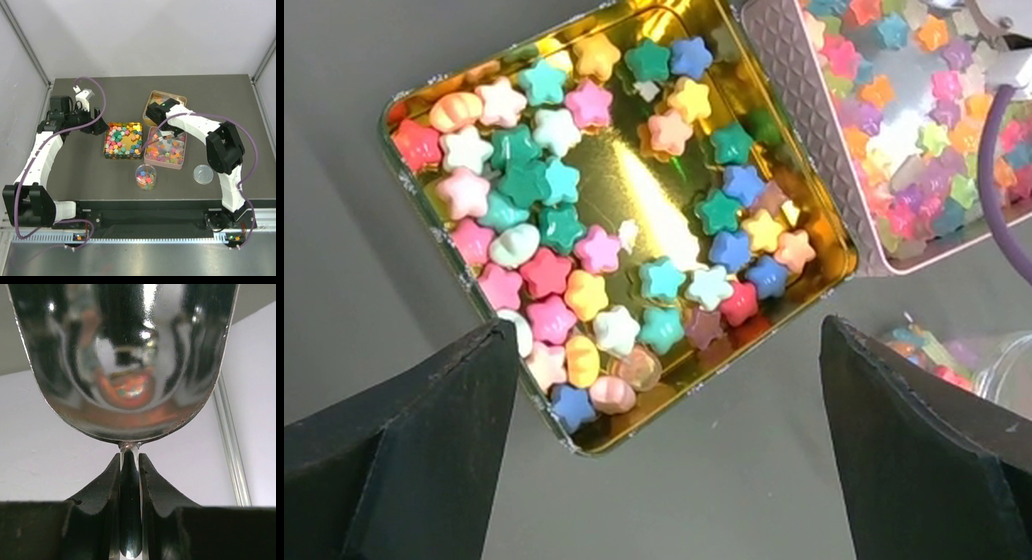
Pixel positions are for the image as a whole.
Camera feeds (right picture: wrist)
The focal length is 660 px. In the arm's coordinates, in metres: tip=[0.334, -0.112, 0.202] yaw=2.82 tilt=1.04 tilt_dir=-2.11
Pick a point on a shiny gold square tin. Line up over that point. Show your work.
Shiny gold square tin: pixel (641, 182)
Going straight down, the gripper lands at: (548, 336)
Gap right in the picture ≈ 0.048 m
Gap up in the picture ≈ 0.078 m
Picture right, in the arm's axes = (cos(yaw), sin(yaw)) = (cos(2.82), sin(2.82)) = (-0.949, 0.316)
Picture up, in the arm's axes = (-sin(yaw), cos(yaw)) = (-0.316, -0.949)
Move = gap right × picture right + gap up × picture up = 0.048 × (-0.949, 0.316) + 0.078 × (-0.316, -0.949) = (-0.070, -0.059) m
Target = tip + move = (0.334, -0.112) + (-0.070, -0.059) = (0.264, -0.171) m
Distance to move = √((-0.070)² + (-0.059)²) = 0.092 m
Lined up before the move (within 0.02 m)? 0.092 ≥ 0.02, so no
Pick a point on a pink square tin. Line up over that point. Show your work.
Pink square tin: pixel (789, 81)
Going straight down, the gripper lands at: (548, 336)
Gap right in the picture ≈ 0.126 m
Gap up in the picture ≈ 0.135 m
Picture right, in the arm's axes = (cos(yaw), sin(yaw)) = (cos(2.82), sin(2.82)) = (-0.949, 0.316)
Picture up, in the arm's axes = (-sin(yaw), cos(yaw)) = (-0.316, -0.949)
Move = gap right × picture right + gap up × picture up = 0.126 × (-0.949, 0.316) + 0.135 × (-0.316, -0.949) = (-0.162, -0.088) m
Target = tip + move = (0.334, -0.112) + (-0.162, -0.088) = (0.172, -0.200) m
Distance to move = √((-0.162)² + (-0.088)²) = 0.184 m
Lined up before the move (within 0.02 m)? 0.184 ≥ 0.02, so no
